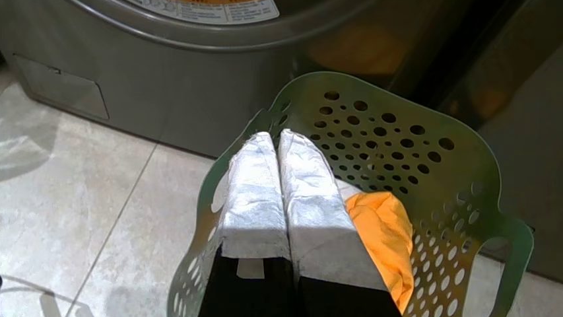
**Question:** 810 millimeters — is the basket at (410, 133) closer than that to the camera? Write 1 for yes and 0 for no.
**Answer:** 1

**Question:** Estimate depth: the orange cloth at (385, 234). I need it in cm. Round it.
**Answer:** Around 59 centimeters

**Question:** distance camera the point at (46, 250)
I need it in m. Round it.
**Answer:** Around 0.66 meters

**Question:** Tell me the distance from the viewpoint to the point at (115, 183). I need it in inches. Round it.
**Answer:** Around 29 inches

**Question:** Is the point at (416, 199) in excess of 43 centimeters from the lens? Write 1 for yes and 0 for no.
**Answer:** 1

